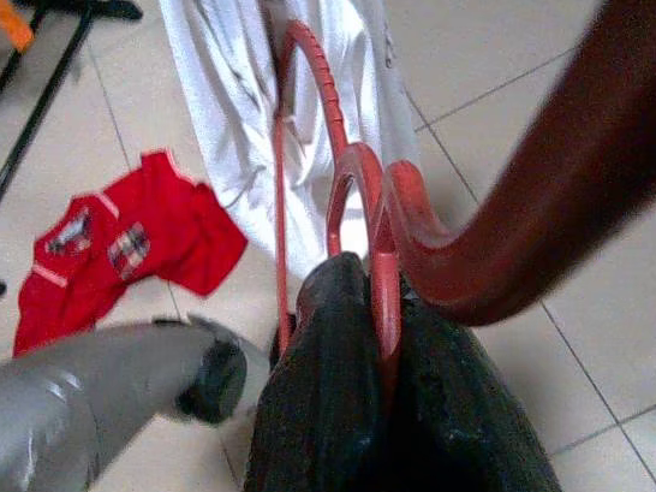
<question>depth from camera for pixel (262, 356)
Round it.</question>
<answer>Somewhere near 0.56m.</answer>
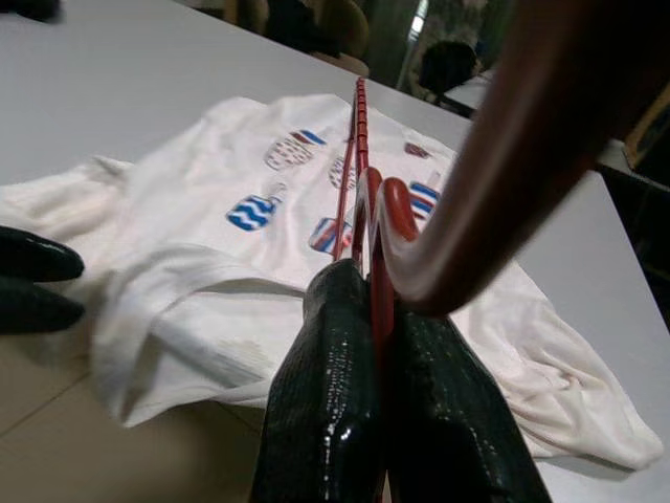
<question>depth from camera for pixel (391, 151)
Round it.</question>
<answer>Somewhere near 0.51m.</answer>
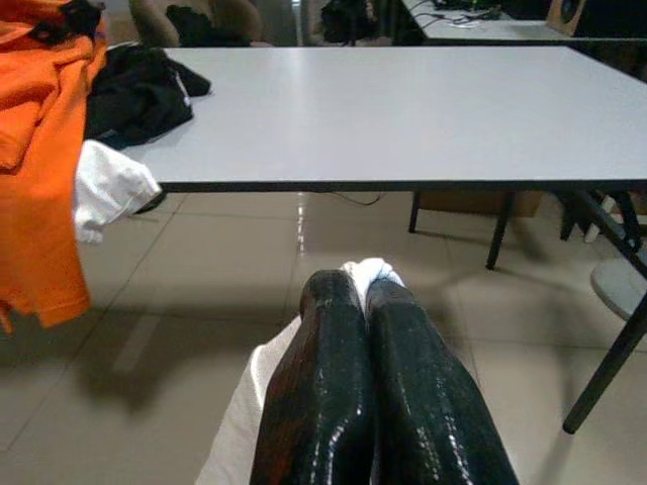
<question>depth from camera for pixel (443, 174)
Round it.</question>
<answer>Somewhere near 0.49m.</answer>
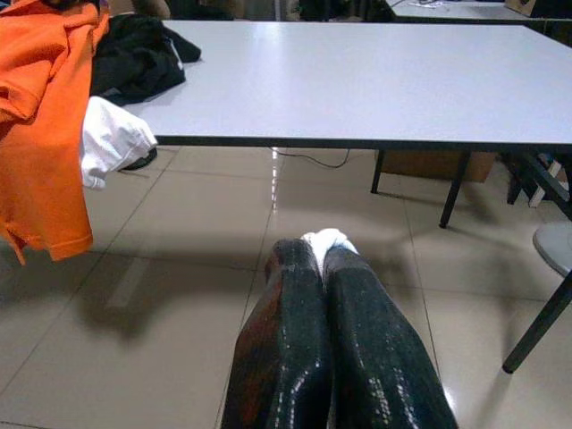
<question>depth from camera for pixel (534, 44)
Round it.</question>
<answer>Somewhere near 0.83m.</answer>
